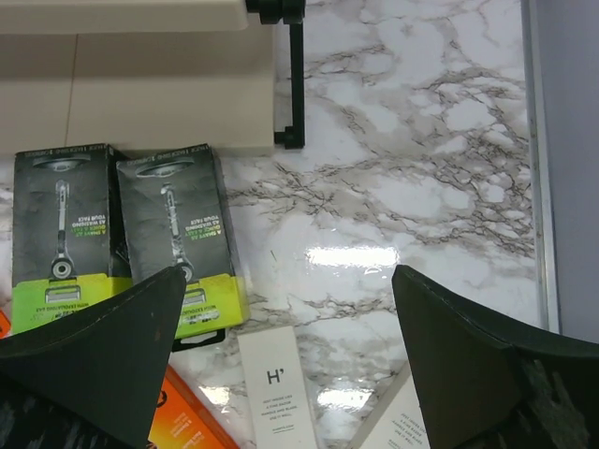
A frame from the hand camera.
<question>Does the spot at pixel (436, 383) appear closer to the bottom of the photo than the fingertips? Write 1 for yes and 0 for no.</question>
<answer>1</answer>
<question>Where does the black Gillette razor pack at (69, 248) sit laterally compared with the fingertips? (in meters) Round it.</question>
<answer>0.22 meters to the left</answer>
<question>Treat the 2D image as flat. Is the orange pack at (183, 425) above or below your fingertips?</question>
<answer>below</answer>
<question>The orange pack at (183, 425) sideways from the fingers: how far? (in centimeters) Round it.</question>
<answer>11 centimeters to the left</answer>
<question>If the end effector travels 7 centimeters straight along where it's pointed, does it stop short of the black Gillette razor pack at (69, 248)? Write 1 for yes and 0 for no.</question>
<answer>1</answer>
